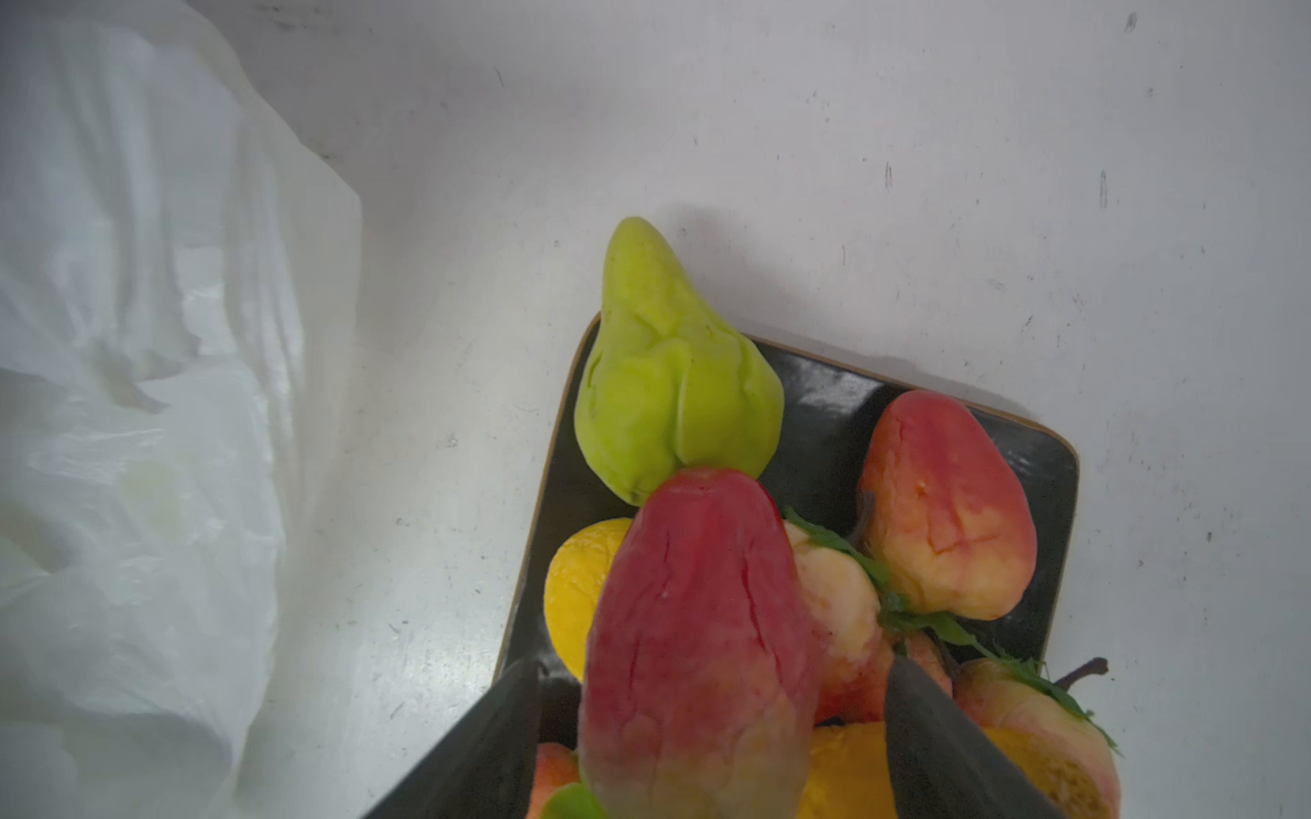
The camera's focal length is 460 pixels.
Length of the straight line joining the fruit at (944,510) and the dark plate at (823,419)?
Approx. 2.1 in
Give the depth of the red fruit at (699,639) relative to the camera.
Approx. 3.4 in
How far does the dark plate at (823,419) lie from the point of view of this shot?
Approx. 7.2 in
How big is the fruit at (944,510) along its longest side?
Approx. 2.7 in
